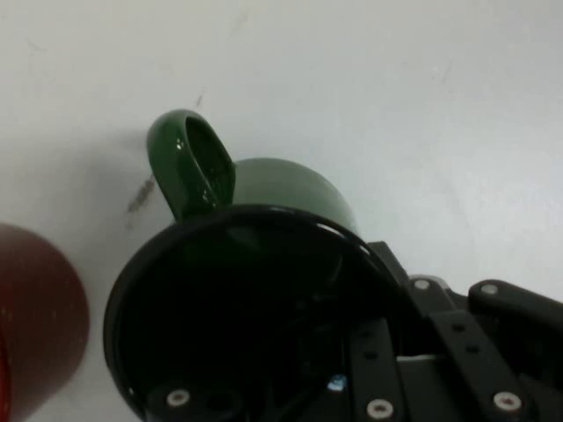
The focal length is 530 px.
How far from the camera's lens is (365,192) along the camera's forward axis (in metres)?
0.24

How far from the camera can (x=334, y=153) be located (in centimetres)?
24.3

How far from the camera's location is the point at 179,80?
0.24m

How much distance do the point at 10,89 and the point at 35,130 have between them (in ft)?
0.07

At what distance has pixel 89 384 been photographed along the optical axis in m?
0.24

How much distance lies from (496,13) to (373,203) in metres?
0.10

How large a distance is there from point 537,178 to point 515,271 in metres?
0.04

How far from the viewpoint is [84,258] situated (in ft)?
0.79

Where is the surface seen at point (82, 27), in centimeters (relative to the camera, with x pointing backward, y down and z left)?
(-23.9, -8.2, 8.9)

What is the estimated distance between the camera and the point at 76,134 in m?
0.24

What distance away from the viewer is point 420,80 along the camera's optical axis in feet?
0.80

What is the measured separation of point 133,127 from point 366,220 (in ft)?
0.37

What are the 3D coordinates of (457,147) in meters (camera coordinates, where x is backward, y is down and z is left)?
(-0.244, -0.029, -0.080)

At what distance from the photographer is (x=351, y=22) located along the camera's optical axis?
0.24 meters

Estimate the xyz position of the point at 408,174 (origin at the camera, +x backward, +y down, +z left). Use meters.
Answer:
(-0.244, -0.016, -0.058)

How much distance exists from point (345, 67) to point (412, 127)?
4.1 centimetres

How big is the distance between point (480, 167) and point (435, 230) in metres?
0.04

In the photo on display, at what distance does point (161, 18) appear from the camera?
0.24 meters
